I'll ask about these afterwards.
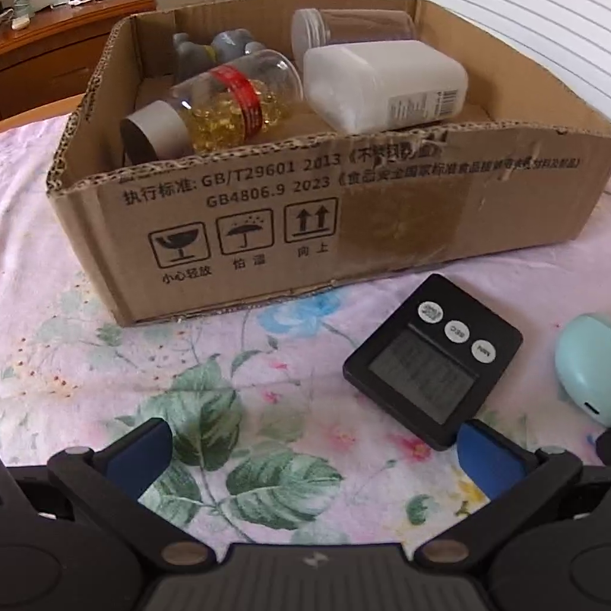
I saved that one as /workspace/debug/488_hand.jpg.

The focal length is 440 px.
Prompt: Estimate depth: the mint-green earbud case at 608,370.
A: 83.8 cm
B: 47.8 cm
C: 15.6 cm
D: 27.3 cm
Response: C

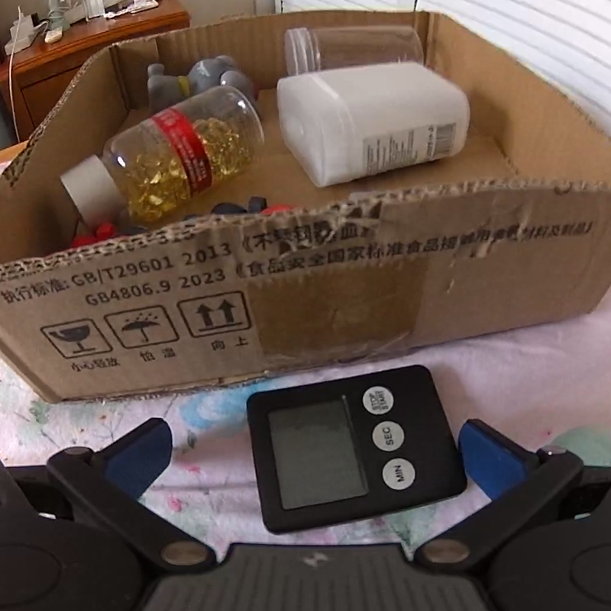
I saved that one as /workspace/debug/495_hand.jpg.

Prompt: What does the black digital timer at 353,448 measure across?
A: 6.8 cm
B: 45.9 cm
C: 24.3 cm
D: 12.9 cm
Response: A

